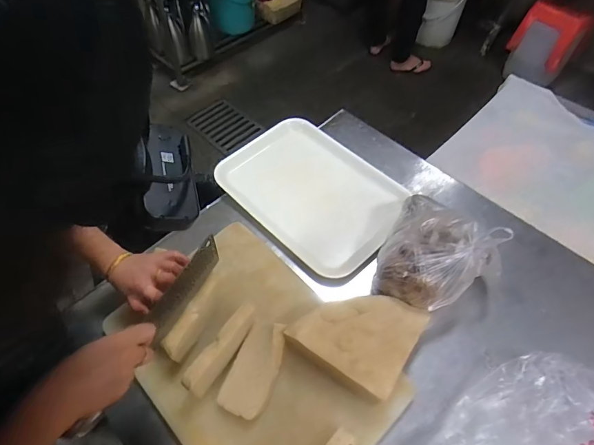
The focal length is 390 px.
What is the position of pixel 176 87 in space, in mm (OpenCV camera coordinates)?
(-705, -784, 2268)

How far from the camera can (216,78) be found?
2.22 metres

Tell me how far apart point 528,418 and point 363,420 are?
0.22 meters

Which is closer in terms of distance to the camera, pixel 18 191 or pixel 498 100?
pixel 18 191

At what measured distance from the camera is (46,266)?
25.9cm

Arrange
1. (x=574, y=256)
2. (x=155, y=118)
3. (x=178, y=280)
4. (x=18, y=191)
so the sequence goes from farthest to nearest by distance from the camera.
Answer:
1. (x=155, y=118)
2. (x=574, y=256)
3. (x=178, y=280)
4. (x=18, y=191)

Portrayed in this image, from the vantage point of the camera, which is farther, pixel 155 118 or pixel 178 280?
pixel 155 118

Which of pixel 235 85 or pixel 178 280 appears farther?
pixel 235 85

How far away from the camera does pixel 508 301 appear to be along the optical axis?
2.267 ft

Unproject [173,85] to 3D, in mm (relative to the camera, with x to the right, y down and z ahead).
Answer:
(-719, -794, 2260)

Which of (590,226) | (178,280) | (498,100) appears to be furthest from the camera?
(498,100)

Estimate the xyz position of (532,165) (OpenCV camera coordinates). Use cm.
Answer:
(62.2, -15.0, 102.1)

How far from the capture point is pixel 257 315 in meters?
0.65

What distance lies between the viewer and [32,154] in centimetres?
23.3

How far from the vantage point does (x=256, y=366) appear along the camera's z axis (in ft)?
1.92

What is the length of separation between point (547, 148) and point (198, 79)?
1.86 metres

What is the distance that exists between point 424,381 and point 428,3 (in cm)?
208.6

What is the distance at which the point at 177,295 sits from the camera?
1.871 ft

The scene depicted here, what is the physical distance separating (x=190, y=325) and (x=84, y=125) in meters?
0.41

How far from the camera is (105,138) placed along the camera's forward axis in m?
0.27

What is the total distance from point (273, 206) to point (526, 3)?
6.812 feet

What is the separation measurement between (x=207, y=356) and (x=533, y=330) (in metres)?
0.55

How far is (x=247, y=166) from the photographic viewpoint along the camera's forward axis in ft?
2.75
